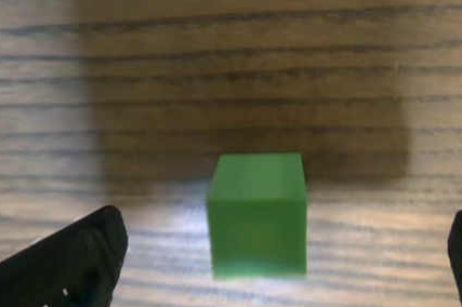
[request] Work out how much the end effector should move sideways and vertically to point at the green cube.
[reply] Left: 0.8 centimetres, then up: 0.8 centimetres.
